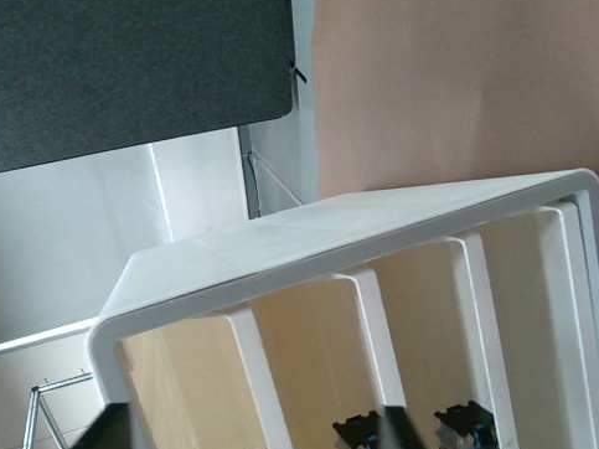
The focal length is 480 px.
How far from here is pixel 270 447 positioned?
23.4 cm

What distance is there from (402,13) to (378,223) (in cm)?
26.4

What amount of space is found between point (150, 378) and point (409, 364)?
0.157m

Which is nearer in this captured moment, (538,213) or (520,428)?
(538,213)

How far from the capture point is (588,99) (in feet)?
0.947

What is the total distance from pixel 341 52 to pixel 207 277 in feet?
1.370

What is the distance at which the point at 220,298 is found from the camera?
8.59 inches

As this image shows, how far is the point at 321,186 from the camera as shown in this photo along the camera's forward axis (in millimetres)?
735

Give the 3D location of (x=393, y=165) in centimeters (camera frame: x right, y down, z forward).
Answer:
(10.0, -6.2, 51.9)

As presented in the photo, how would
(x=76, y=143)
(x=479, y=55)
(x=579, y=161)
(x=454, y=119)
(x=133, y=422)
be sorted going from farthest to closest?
1. (x=76, y=143)
2. (x=454, y=119)
3. (x=479, y=55)
4. (x=579, y=161)
5. (x=133, y=422)

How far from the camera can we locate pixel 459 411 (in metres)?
0.302

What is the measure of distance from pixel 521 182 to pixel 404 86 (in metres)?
0.218

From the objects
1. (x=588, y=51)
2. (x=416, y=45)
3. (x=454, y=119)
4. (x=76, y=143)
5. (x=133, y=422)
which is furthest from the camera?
(x=76, y=143)

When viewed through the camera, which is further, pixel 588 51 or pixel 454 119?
pixel 454 119

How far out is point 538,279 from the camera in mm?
313

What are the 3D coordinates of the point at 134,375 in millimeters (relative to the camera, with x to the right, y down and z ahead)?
(-81, 74, 229)

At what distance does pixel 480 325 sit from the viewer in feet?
0.894

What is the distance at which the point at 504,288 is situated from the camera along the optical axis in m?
0.306

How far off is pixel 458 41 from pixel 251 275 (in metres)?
0.274

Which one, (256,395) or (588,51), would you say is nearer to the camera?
(256,395)

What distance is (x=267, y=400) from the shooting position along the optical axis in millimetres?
232

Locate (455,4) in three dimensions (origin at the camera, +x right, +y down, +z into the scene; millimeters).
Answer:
(118, -166, 377)

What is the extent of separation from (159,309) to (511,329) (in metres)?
0.227
